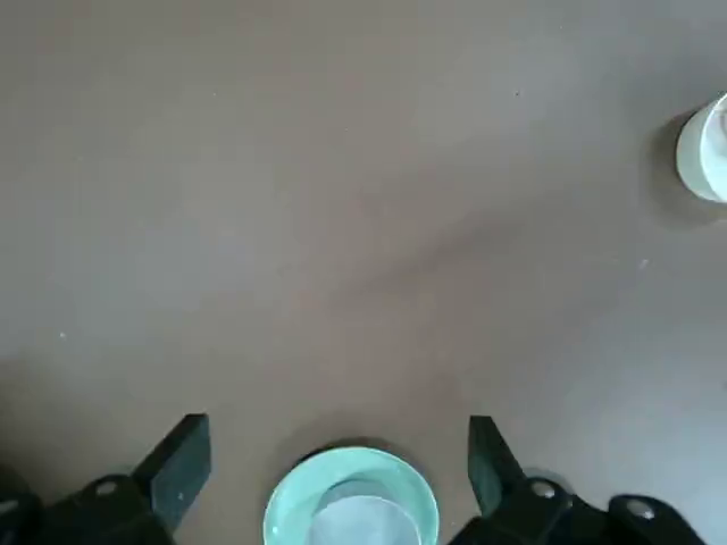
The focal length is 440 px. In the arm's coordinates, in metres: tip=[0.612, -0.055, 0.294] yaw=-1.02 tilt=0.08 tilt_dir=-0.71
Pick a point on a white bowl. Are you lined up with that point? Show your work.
White bowl: at (702, 139)
Spot straight below the gripper: (339, 299)
Offset right in the picture ~ 0.339 m
Offset up in the picture ~ 0.152 m
Picture right, in the arm's axes = (cos(yaw), sin(yaw)) = (cos(-1.02), sin(-1.02)) = (0.523, -0.852)
Picture up, in the arm's axes = (-sin(yaw), cos(yaw)) = (0.852, 0.523)
Move = offset right * picture right + offset up * picture up = 0.339 * (0.523, -0.852) + 0.152 * (0.852, 0.523) = (0.307, -0.209) m
Target = tip + move = (0.612, -0.055) + (0.307, -0.209) = (0.919, -0.264) m
Length of the move = sqrt(0.307**2 + (-0.209)**2) = 0.371 m
Lined up (within 0.02 m)? 0.371 >= 0.02, so no
